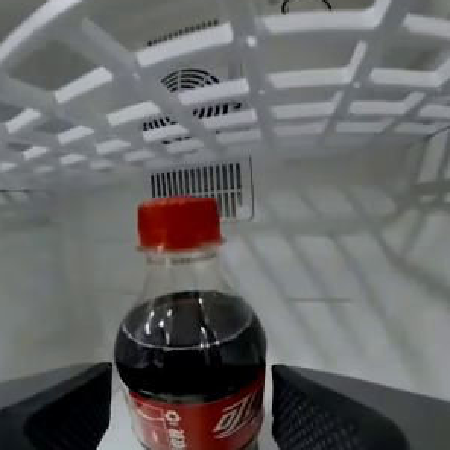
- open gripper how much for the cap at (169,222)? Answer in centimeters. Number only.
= 1.7
